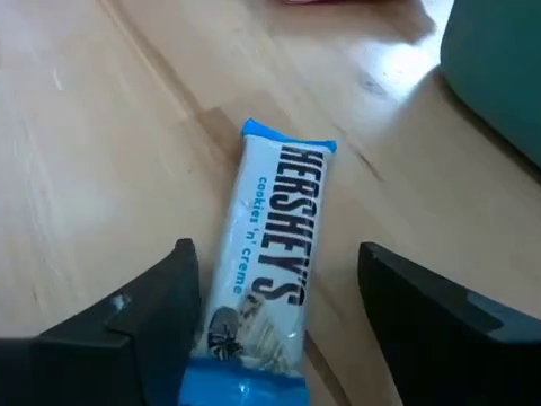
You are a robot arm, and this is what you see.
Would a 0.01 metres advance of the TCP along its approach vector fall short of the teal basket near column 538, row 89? yes
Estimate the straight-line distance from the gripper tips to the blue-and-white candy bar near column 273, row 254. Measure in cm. about 0.9 centimetres
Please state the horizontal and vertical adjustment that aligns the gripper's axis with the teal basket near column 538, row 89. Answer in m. right by 0.078 metres, up by 0.048 metres
